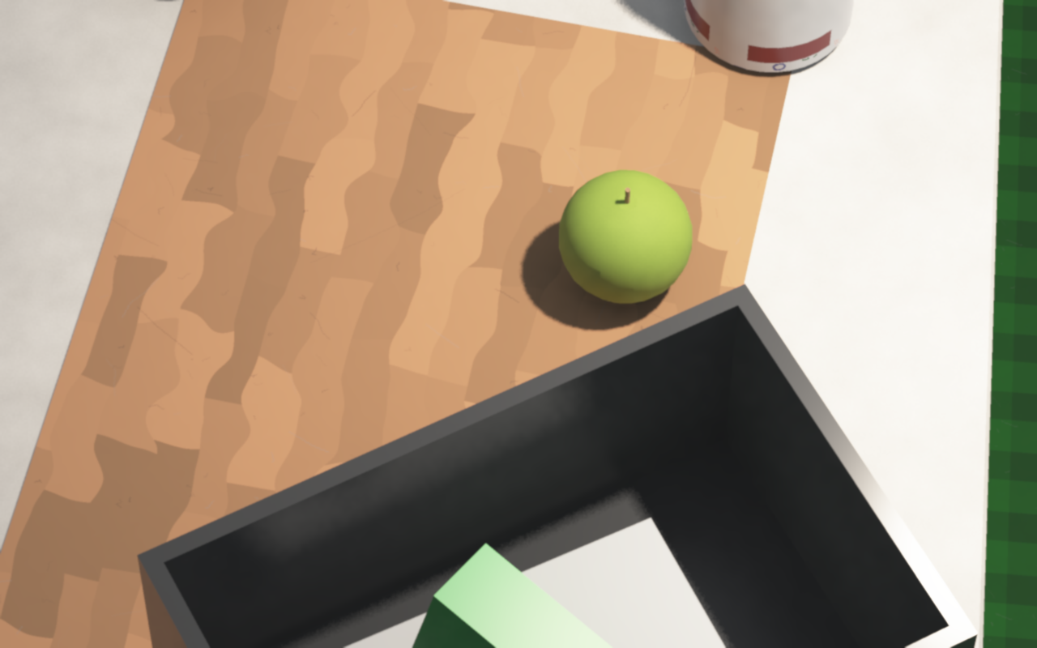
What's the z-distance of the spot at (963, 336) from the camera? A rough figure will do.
187 centimetres
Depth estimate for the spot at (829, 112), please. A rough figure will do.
194 centimetres
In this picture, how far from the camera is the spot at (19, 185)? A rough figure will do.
191 centimetres
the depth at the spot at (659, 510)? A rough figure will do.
181 centimetres
